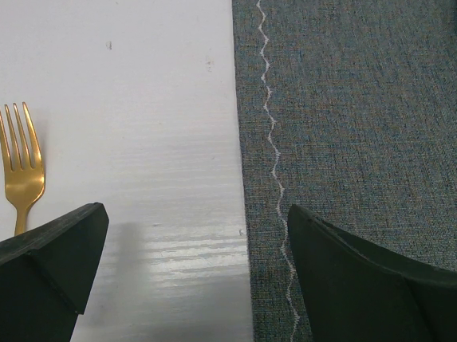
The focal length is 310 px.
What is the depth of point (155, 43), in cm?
23.2
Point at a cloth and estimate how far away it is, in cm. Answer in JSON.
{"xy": [346, 64], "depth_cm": 21.8}
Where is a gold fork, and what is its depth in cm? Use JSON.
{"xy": [25, 176], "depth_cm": 19.6}
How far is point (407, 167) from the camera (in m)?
0.19
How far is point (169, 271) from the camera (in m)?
0.18
